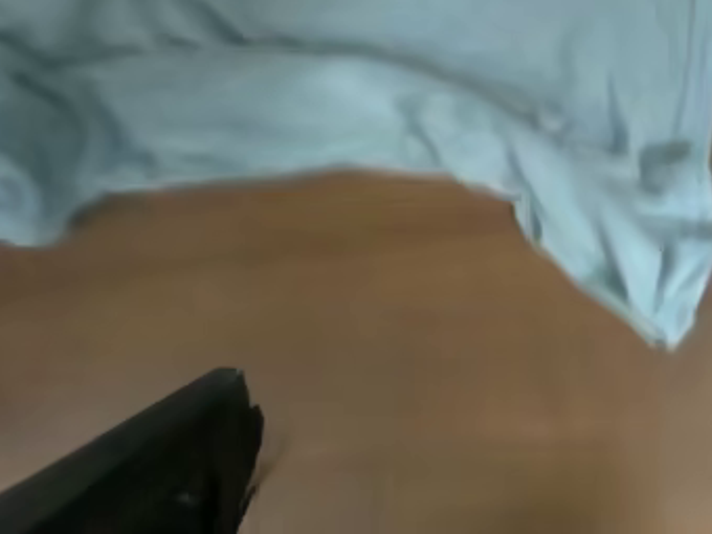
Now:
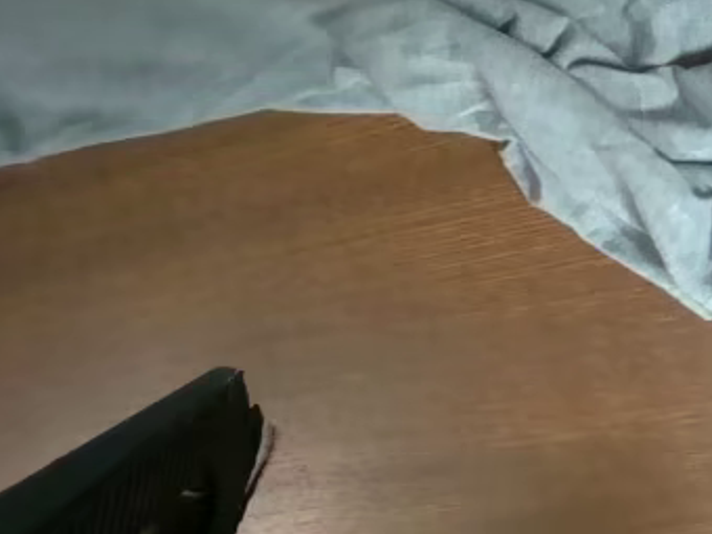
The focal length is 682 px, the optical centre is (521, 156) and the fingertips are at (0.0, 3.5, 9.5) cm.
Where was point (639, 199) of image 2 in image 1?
[612, 243]
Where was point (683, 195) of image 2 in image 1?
[643, 242]
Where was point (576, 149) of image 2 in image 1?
[571, 205]
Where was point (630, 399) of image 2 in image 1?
[589, 401]
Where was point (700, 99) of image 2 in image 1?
[657, 178]
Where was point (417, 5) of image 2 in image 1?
[470, 100]
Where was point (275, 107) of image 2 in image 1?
[354, 161]
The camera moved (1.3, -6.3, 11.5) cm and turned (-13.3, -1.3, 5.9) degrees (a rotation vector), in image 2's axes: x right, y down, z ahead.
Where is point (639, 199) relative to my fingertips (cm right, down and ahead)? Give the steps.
In image 1: (612, 243)
Lens distortion: small
With the camera's turn undone = (612, 243) rotated by (13.3, 1.3, -5.9) degrees = (628, 74)
Shift in y = 74 - 199 = -125 px
Pixels from centre = 74 - 156 = -82 px
Depth = (focal length × move down - pixels from centre × move ahead) / shift = (682 × (-6.3) - (-82) × 11.5) / (-125) = (-4296.6 - (-943)) / (-125) = -3353.6 / (-125) = 26.8 cm
Right of the camera = (x - centre x) × depth / focal length = (639 - 521) × 26.8 / 682 = 4.6 cm
Down from the camera = (y - centre y) × depth / focal length = (199 - 156) × 26.8 / 682 = 1.7 cm
Offset = (right, down, depth) - fingertips = (4.6, 1.7, 26.8) - (0.0, 3.5, 9.5) = (4.6, -1.8, 17.3) cm
If I closed now, would that point be between the fingertips? no
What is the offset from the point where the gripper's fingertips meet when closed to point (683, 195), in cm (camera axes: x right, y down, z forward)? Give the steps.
In image 1: (643, 242)
Lens distortion: small
With the camera's turn undone = (643, 242) rotated by (13.3, 1.3, -5.9) degrees = (659, 69)
Shift in y = 69 - 195 = -126 px
Pixels from centre = 69 - 156 = -87 px
Depth = (focal length × move down - pixels from centre × move ahead) / shift = (682 × (-6.3) - (-87) × 11.5) / (-126) = (-4296.6 - (-1000.5)) / (-126) = -3296.1 / (-126) = 26.2 cm
Right of the camera = (x - centre x) × depth / focal length = (683 - 521) × 26.2 / 682 = 6.2 cm
Down from the camera = (y - centre y) × depth / focal length = (195 - 156) × 26.2 / 682 = 1.5 cm
Offset = (right, down, depth) - fingertips = (6.2, 1.5, 26.2) - (0.0, 3.5, 9.5) = (6.2, -2.0, 16.7) cm
If I closed now, would that point be between the fingertips? no
